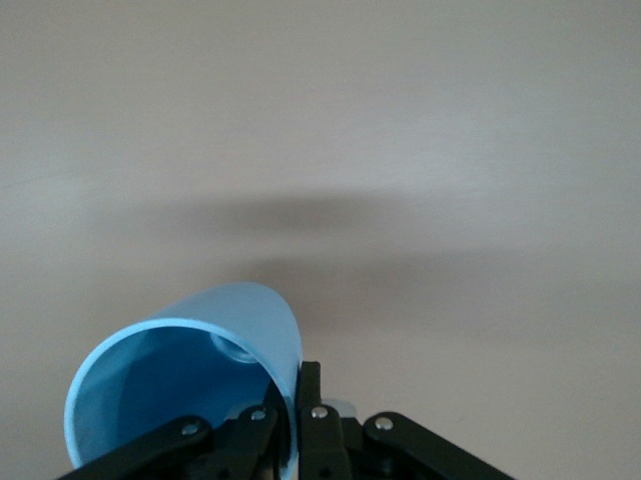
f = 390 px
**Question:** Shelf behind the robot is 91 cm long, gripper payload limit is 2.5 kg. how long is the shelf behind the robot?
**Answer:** The shelf is 91 cm long.

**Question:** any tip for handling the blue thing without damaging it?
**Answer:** Grip the wall gently, don't squeeze hard

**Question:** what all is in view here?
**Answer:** A light blue cup, a black gripper with silver screws, and a plain greyish surface.

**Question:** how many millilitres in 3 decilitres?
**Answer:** 300 mL

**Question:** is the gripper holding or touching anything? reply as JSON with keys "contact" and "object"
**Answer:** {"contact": true, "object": "light blue cup"}

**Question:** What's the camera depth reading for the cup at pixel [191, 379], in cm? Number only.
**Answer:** 20.1

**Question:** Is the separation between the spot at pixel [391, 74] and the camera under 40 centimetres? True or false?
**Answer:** True.

